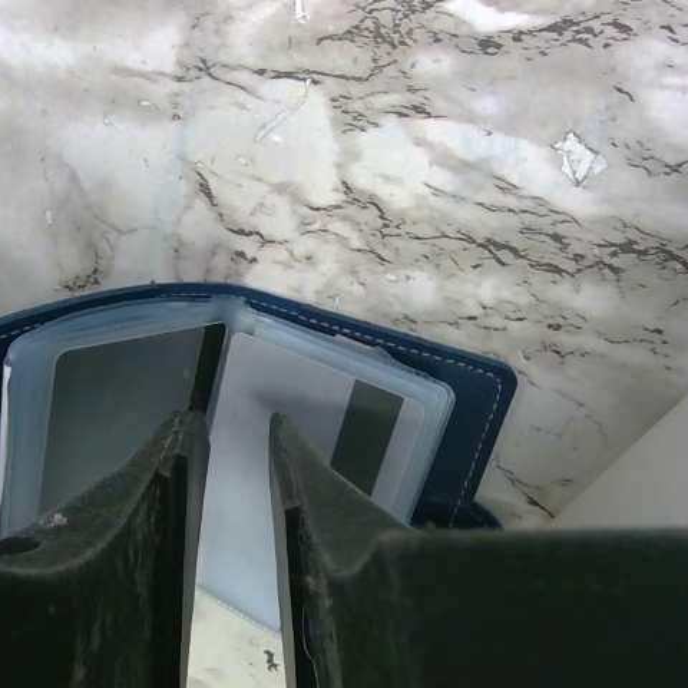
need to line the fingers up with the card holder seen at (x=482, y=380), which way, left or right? right
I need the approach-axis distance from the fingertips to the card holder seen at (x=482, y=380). around 0.014m
